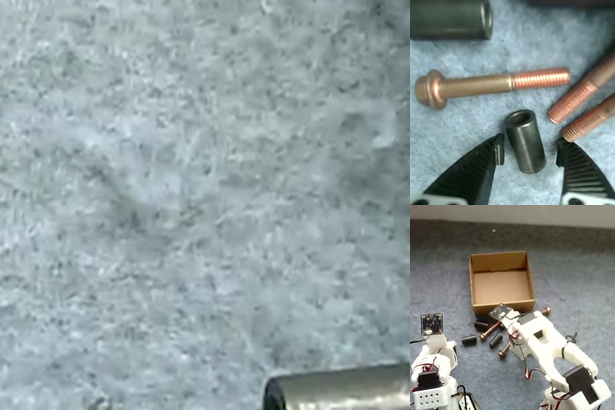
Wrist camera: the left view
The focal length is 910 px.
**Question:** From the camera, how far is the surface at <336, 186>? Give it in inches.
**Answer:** Roughly 6.4 in from the viewpoint.

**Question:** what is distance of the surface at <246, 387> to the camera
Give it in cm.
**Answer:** Estimated at 14.9 cm.

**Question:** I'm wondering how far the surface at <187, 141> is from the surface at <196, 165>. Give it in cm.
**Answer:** Around 0.5 cm, point to point.

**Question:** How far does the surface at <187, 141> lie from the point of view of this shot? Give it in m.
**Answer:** About 0.161 m.

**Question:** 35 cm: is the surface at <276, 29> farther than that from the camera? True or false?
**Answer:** false

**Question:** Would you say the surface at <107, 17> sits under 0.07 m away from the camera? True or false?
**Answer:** false

